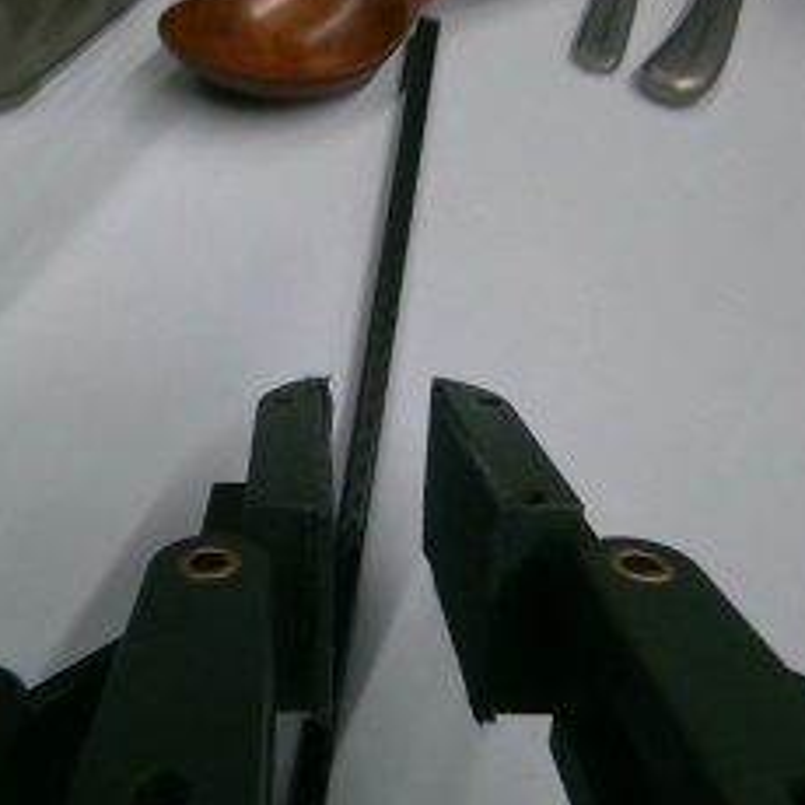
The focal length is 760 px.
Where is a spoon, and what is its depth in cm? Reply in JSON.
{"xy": [288, 36], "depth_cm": 17.4}
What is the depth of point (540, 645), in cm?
7.6
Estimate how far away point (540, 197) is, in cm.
17.5
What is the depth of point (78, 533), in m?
0.12
